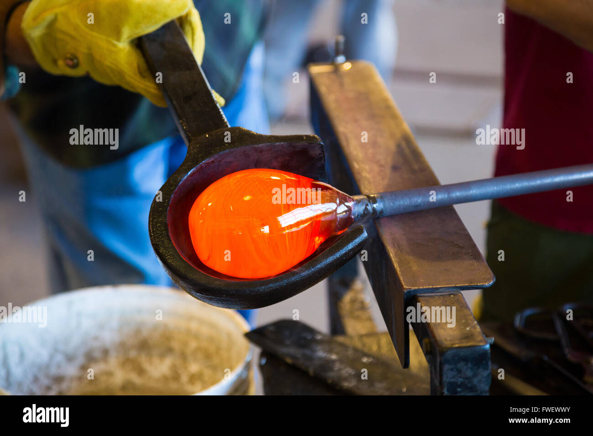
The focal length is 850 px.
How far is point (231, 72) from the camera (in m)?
1.335
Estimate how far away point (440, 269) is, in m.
0.765
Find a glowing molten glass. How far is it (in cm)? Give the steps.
Pixel: (265, 221)
Edge pixels: (191, 234), (350, 205)
Size in the image = √((350 − 191)² + (234 − 205)²) = 162 px
True size ≈ 13.7 cm
Distance = focal length × true size / size in the image = 850 × 13.7 / 162 = 71.9 cm
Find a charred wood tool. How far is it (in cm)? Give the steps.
Pixel: (336, 360)
Edge pixels: (252, 330), (425, 392)
Size in the image = √((425 − 252)² + (392 − 330)²) = 184 px
True size ≈ 20.4 cm
Distance = focal length × true size / size in the image = 850 × 20.4 / 184 = 94.2 cm
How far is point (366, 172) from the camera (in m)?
0.883
